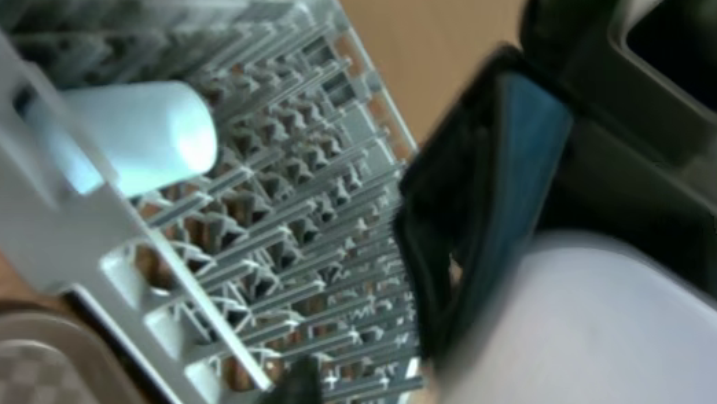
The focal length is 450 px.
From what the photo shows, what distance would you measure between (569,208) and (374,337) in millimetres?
378

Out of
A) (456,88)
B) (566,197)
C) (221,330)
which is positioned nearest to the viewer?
(566,197)

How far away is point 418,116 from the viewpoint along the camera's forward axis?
899 millimetres

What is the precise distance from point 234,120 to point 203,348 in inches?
10.55

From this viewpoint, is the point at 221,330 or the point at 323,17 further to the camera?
the point at 323,17

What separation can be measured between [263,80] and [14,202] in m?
0.34

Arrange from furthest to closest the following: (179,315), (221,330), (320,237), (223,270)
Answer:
(320,237) → (223,270) → (179,315) → (221,330)

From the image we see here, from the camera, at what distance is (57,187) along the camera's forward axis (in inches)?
9.81

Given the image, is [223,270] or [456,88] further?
[456,88]

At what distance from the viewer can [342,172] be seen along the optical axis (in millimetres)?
610

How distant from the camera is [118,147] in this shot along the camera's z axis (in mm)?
262

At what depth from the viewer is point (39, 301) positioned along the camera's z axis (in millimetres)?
276

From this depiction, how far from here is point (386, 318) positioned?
1.620 ft

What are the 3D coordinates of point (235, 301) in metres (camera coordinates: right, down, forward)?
(-0.103, 0.084, 0.381)

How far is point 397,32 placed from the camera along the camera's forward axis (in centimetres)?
85.8

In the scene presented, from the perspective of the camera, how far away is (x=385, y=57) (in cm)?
88.3

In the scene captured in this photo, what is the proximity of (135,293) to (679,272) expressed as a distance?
264 mm

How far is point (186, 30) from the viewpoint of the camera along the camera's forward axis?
17.87 inches

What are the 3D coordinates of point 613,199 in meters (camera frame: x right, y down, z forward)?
(0.079, -0.001, 0.132)

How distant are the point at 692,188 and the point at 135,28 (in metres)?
0.43

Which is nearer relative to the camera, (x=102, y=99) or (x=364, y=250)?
(x=102, y=99)

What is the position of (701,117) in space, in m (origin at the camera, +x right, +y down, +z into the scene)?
(0.103, -0.025, 0.126)

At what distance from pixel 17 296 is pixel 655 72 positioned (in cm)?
33.3
